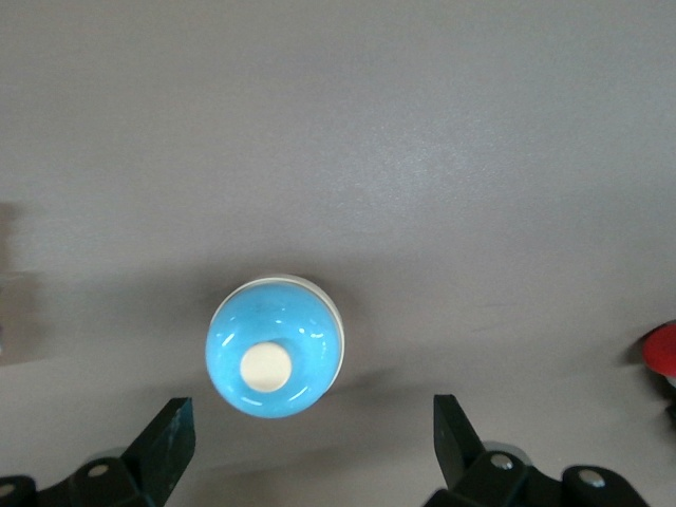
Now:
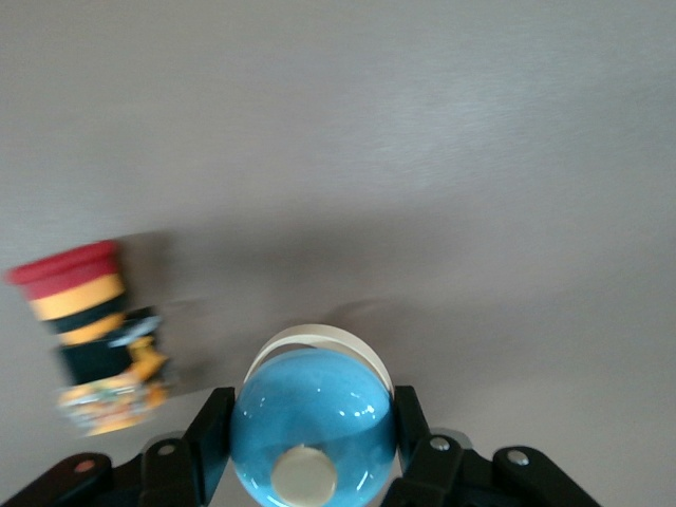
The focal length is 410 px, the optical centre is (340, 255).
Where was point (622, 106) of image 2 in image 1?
[425, 141]
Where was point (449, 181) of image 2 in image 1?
[276, 187]
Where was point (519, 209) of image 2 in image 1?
[335, 218]
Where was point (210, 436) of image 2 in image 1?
on the gripper
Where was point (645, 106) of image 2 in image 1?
[443, 143]
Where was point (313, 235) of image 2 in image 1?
[150, 221]
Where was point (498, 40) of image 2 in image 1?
[325, 73]
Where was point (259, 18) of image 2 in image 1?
[122, 26]
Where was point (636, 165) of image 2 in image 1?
[435, 192]
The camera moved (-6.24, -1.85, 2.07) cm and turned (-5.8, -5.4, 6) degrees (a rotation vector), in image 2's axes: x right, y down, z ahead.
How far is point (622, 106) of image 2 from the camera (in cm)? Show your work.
Match in image 1: (425, 141)
Lens distortion: small
With the camera's turn undone = (425, 141) rotated by (5.8, 5.4, -6) degrees = (455, 81)
Shift in x = 455 - 622 = -167 px
Pixels from centre = 455 - 340 = 115 px
Depth = (focal length * move right - pixels from centre * move ahead) / shift = (410 * (-6.24) - 115 * 2.07) / (-167) = (-2558.4 - 238.05) / (-167) = -2796.45 / (-167) = 16.7 cm
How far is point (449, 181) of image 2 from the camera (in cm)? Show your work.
Match in image 1: (276, 187)
Lens distortion: small
With the camera's turn undone = (276, 187) rotated by (5.8, 5.4, -6) degrees = (305, 150)
Shift in x = 305 - 449 = -144 px
Pixels from centre = 305 - 340 = -35 px
Depth = (focal length * move right - pixels from centre * move ahead) / shift = (410 * (-6.24) - (-35) * 2.07) / (-144) = (-2558.4 - (-72.45)) / (-144) = -2485.95 / (-144) = 17.3 cm
